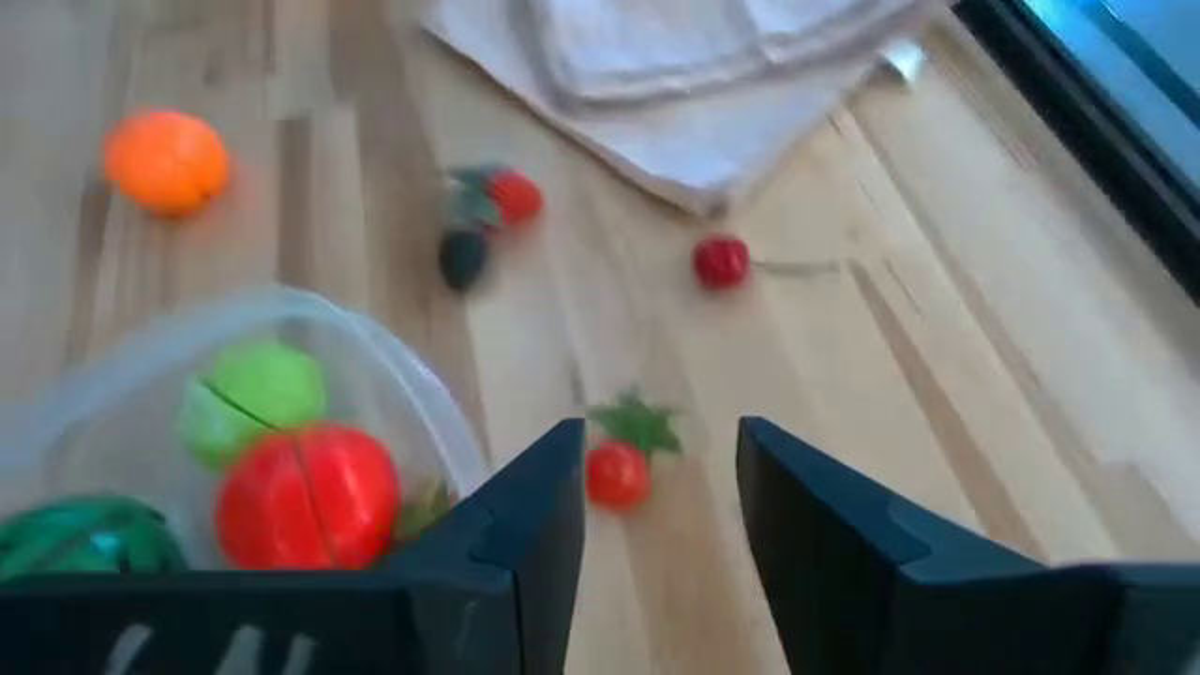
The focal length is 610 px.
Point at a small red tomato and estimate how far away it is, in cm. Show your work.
Position in the image: (614, 465)
Edges: (617, 441), (617, 509)
Span in the image = 509 - 441 = 68 px
Physical span: about 2.5 cm
Depth = focal length * physical span / span in the image = 610 * 2.5 / 68 = 22.4 cm
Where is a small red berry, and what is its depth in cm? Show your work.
Position in the image: (514, 190)
Edges: (503, 169), (528, 219)
Span in the image = sqrt((528 - 503)^2 + (219 - 169)^2) = 56 px
Physical span: about 2.6 cm
Depth = focal length * physical span / span in the image = 610 * 2.6 / 56 = 28.3 cm
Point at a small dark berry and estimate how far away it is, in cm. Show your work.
Position in the image: (464, 242)
Edges: (464, 231), (464, 289)
Span in the image = 289 - 231 = 58 px
Physical span: about 2.6 cm
Depth = focal length * physical span / span in the image = 610 * 2.6 / 58 = 27.3 cm
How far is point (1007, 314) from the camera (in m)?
0.27
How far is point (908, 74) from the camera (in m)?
0.33
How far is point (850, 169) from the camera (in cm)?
30.9
